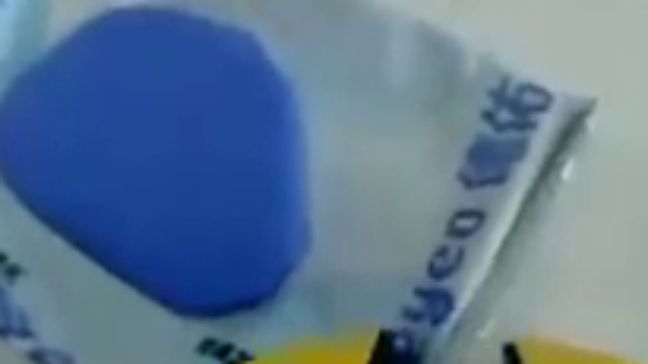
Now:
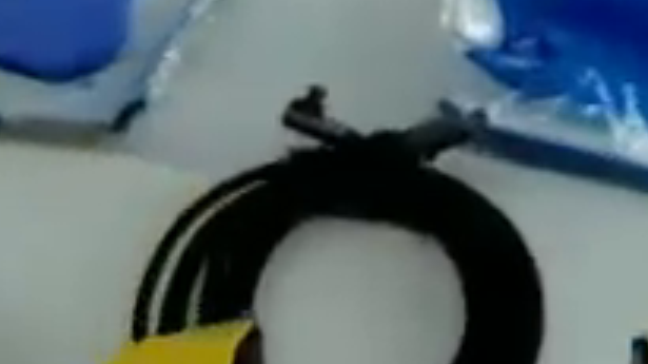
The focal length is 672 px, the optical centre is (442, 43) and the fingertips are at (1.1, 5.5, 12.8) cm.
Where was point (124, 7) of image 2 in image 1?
[294, 174]
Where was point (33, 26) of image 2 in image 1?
[126, 166]
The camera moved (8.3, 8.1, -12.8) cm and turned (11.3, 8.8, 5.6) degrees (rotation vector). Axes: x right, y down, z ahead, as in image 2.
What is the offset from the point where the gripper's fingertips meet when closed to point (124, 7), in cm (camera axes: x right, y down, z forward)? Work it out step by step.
Match in image 1: (294, 174)
Lens distortion: large, but it has little effect on this depth
Corrected for the turn = (294, 174) rotated by (-11.3, -8.8, -5.6) degrees = (189, 351)
Disparity in y = 351 - 7 = 344 px
Pixels from centre = 351 - 43 = 308 px
Depth = (focal length × move down - pixels from centre × move ahead) / disparity = (672 × 8.1 - 308 × (-12.8)) / 344 = (5443.2 - (-3942.4)) / 344 = 9385.6 / 344 = 27.3 cm
Right of the camera ≈ -14.0 cm
Down from the camera ≈ -1.6 cm
From the fingertips = (right, down, depth) - fingertips = (-14.0, -1.6, 27.3) - (1.1, 5.5, 12.8) = (-15.1, -7.1, 14.5) cm
Between the fingers? no
